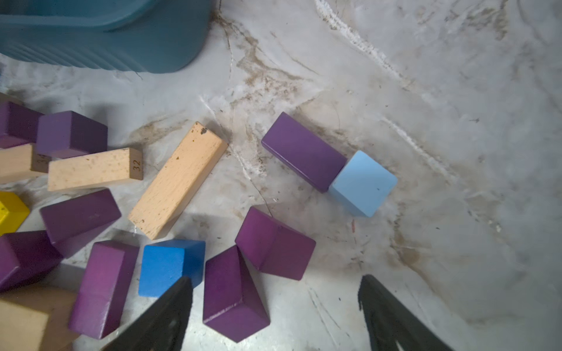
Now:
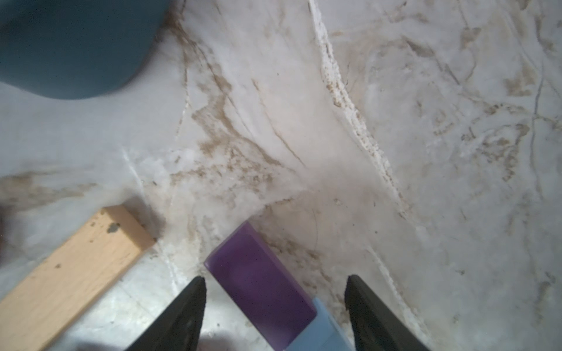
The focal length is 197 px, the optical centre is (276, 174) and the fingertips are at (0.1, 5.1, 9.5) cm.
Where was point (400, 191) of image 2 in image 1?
[400, 72]
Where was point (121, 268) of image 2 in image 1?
[212, 154]
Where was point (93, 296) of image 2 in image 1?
[198, 172]
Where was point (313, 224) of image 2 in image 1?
[333, 111]
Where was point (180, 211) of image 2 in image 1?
[239, 123]
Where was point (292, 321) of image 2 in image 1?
[331, 166]
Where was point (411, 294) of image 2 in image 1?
[431, 146]
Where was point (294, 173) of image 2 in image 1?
[312, 81]
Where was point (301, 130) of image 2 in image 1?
[311, 53]
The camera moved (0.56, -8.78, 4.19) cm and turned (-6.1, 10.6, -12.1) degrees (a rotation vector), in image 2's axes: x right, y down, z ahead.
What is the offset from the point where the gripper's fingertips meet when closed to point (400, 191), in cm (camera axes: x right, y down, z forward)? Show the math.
Same point in image 1: (400, 72)
Lens distortion: small, but non-square pixels can throw off triangulation
Estimated depth ≈ 13.2 cm
Right of the camera = (x - centre x) * depth / focal length = (400 - 276) * 13.2 / 197 = 8.3 cm
Down from the camera = (y - centre y) * depth / focal length = (191 - 174) * 13.2 / 197 = 1.1 cm
Offset = (right, down, depth) - fingertips = (8.3, 1.1, 13.2) - (0.1, 5.1, 9.5) = (8.2, -4.0, 3.7) cm
Between the fingers? no
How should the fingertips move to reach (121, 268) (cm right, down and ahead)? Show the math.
Same point in image 1: (212, 154)
Lens distortion: small
With the camera's turn undone = (212, 154) rotated by (6.1, -10.6, 12.1) degrees = (176, 112)
Shift in y = 112 - 268 = -156 px
Pixels from centre = 112 - 174 = -62 px
Depth = (focal length * move down - pixels from centre * move ahead) / shift = (197 * (-8.78) - (-62) * 4.19) / (-156) = (-1729.66 - (-259.78)) / (-156) = -1469.88 / (-156) = 9.4 cm
Right of the camera ≈ -7.4 cm
Down from the camera ≈ 4.2 cm
Offset = (right, down, depth) - fingertips = (-7.4, 4.2, 9.4) - (0.1, 5.1, 9.5) = (-7.5, -0.9, -0.1) cm
Between the fingers? no
